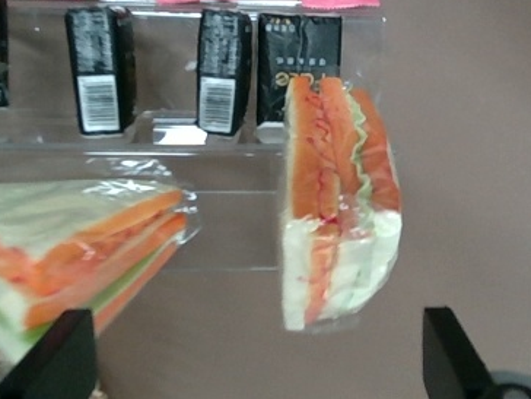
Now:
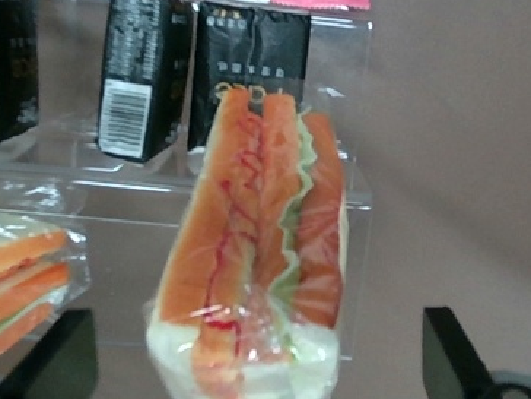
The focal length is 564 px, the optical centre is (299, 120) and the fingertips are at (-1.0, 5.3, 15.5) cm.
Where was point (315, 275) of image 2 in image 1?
[381, 186]
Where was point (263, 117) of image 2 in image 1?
[321, 95]
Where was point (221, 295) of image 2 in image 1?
[326, 202]
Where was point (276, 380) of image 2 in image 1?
[361, 253]
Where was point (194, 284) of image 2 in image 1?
[309, 198]
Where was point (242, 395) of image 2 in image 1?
[335, 271]
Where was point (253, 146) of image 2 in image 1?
[320, 115]
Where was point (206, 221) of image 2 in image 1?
[305, 162]
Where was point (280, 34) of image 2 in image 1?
[321, 33]
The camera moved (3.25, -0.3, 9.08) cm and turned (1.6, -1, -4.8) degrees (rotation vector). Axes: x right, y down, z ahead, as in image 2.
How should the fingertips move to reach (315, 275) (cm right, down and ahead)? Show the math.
In image 1: (381, 186)
Lens distortion: small
With the camera's turn undone = (381, 186) rotated by (-1.6, 1, 4.8) degrees = (385, 209)
Shift in x = 385 − 315 = 70 px
Pixels from centre = 385 − 299 = 86 px
Depth = (focal length × move right − pixels from centre × move ahead) / shift = (564 × 3.25 − 86 × 9.08) / 70 = (1833 − 780.88) / 70 = 1052.12 / 70 = 15.0 cm
Right of the camera = (x − centre x) × depth / focal length = (315 − 299) × 15.0 / 564 = 0.4 cm
Down from the camera = (y − centre y) × depth / focal length = (275 − 120) × 15.0 / 564 = 4.1 cm
Offset = (right, down, depth) − fingertips = (0.4, 4.1, 15.0) − (-1.0, 5.3, 15.5) = (1.4, -1.2, -0.5) cm
Is that point where the fingertips would close? maybe
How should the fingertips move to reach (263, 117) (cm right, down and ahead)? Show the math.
In image 1: (321, 95)
Lens distortion: small
With the camera's turn undone = (321, 95) rotated by (-1.6, 1, 4.8) degrees = (332, 113)
Shift in x = 332 − 263 = 69 px
Pixels from centre = 332 − 299 = 33 px
Depth = (focal length × move right − pixels from centre × move ahead) / shift = (564 × 3.25 − 33 × 9.08) / 69 = (1833 − 299.64) / 69 = 1533.36 / 69 = 22.2 cm
Right of the camera = (x − centre x) × depth / focal length = (263 − 299) × 22.2 / 564 = -1.4 cm
Down from the camera = (y − centre y) × depth / focal length = (117 − 120) × 22.2 / 564 = -0.1 cm
Offset = (right, down, depth) − fingertips = (-1.4, -0.1, 22.2) − (-1.0, 5.3, 15.5) = (-0.4, -5.4, 6.7) cm
Is that point where the fingertips would close? no
